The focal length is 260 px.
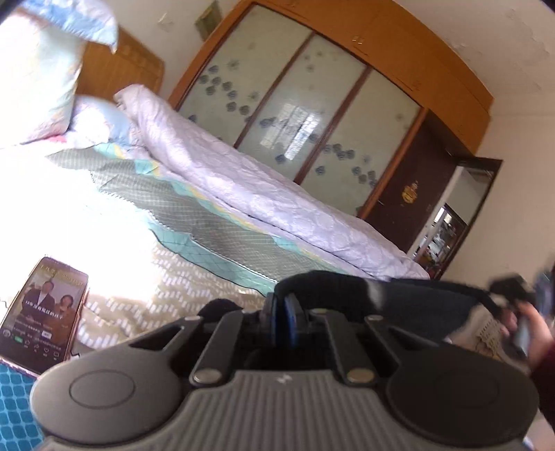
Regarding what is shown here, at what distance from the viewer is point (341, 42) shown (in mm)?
1755

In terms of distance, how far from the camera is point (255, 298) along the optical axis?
43.9cm

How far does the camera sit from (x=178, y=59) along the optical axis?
1532 millimetres

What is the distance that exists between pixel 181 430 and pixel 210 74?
242.8 cm

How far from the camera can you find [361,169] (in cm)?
220.2

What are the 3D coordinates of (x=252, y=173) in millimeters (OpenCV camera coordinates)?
(-147, -285, 1143)

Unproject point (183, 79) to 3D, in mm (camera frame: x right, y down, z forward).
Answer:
(-881, -1362, 1809)

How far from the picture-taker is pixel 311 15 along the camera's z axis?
65.30 inches

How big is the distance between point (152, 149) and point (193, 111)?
1.347m

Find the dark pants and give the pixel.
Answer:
(416, 305)

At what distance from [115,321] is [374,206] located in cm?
251.0

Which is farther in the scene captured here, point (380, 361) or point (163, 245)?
point (163, 245)

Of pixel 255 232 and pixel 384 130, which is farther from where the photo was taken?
pixel 384 130

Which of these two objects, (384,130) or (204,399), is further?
(384,130)

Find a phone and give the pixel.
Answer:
[43,312]

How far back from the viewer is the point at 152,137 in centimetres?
87.6

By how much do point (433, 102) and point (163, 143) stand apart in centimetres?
238.7

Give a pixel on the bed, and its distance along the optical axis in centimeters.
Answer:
[194,277], 38.6 centimeters

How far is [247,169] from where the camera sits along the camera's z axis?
1.214m

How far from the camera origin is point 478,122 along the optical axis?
204.5cm
